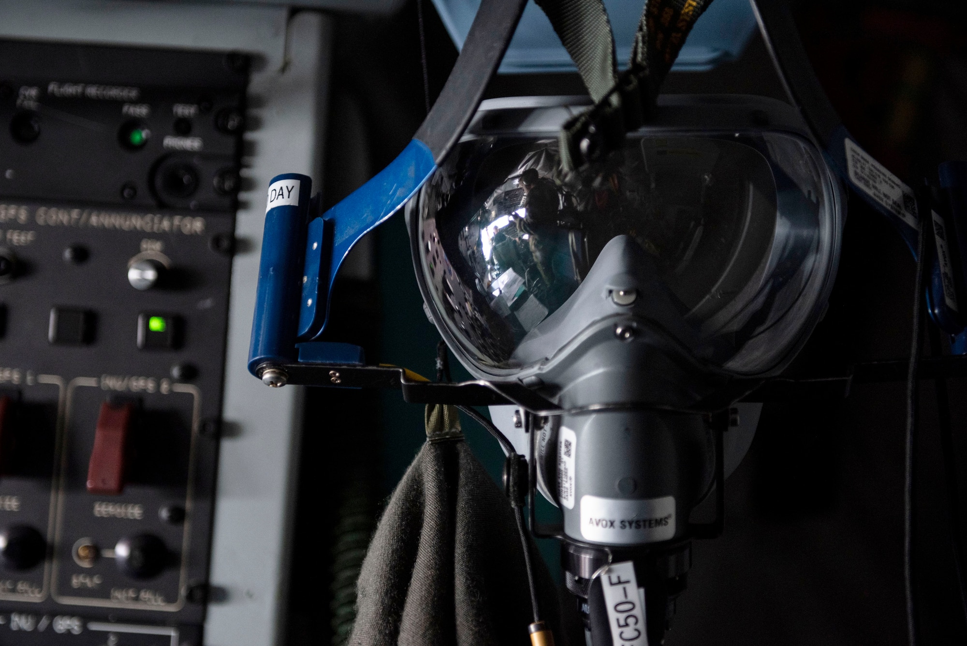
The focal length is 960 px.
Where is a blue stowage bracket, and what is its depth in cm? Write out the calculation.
Location: (318, 259)
Endpoints: (250, 371), (415, 139)
Span in pixels = sqrt((415 - 250)**2 + (371 - 139)**2) = 285 px
Actual span ~ 11.8 cm
Depth = focal length * actual span / span in pixels = 960 * 11.8 / 285 = 39.7 cm
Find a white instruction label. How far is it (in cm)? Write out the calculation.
Location: (627, 519)
Endpoints: (581, 519), (674, 519)
Span in pixels = 674 - 581 = 93 px
Actual span ~ 3.5 cm
Depth = focal length * actual span / span in pixels = 960 * 3.5 / 93 = 36.1 cm
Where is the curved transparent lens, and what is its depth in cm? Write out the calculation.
Location: (649, 196)
Endpoints: (419, 240), (831, 234)
Span in pixels = sqrt((831 - 419)**2 + (240 - 234)**2) = 412 px
Actual span ~ 17.8 cm
Depth = focal length * actual span / span in pixels = 960 * 17.8 / 412 = 41.5 cm
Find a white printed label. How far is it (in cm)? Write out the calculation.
Location: (945, 261)
Endpoints: (935, 211), (953, 310)
Span in pixels = sqrt((953 - 935)**2 + (310 - 211)**2) = 101 px
Actual span ~ 4.3 cm
Depth = focal length * actual span / span in pixels = 960 * 4.3 / 101 = 40.9 cm
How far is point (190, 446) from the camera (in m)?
0.462
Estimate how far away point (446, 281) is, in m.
0.428
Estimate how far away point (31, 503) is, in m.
0.457
